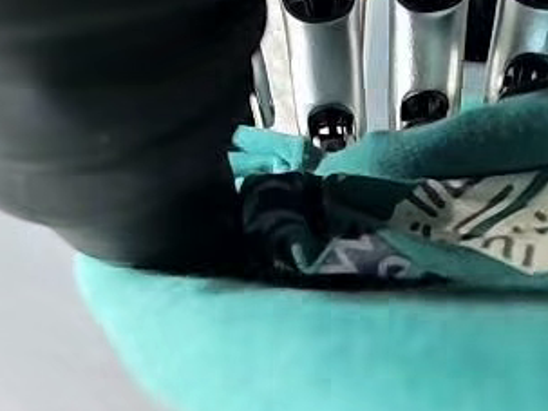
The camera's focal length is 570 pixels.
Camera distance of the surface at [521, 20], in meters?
The camera is 0.114 meters from the surface at [521, 20].
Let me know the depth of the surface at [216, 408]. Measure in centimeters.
Somewhere near 9.8 centimeters.
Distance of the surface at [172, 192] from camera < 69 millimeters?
Nope
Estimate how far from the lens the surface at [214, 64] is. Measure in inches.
Depth: 3.0 inches.
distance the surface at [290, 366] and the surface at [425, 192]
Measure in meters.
It's about 0.038 meters.
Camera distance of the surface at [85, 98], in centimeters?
About 7.5 centimeters.
